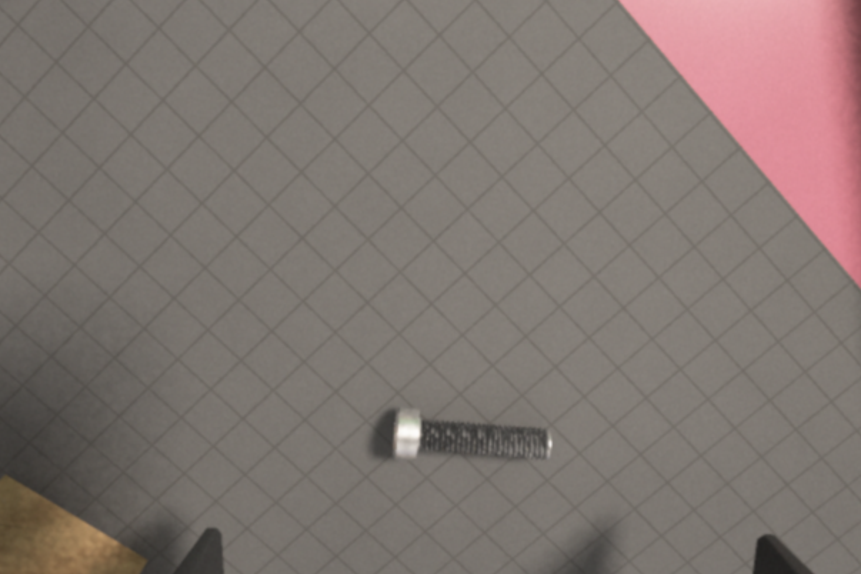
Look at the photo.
To line the gripper up with the bolt, it needs to move 2 millimetres to the left.
Measured left/right from the fingertips, the spot at (701, 344) sits 42 millimetres to the right.
For pointing at the bolt, the required shift in the wrist image is up.
The left/right gap between the gripper fingers and the spot at (746, 42) measures 45 millimetres to the right.
The TCP, moving up or down in the tool frame to center on the spot at (746, 42), needs to go 82 millimetres up.
As far as I can tell, the bolt is 119 millimetres from the camera.
The range from the camera to the spot at (746, 42) is 111 millimetres.
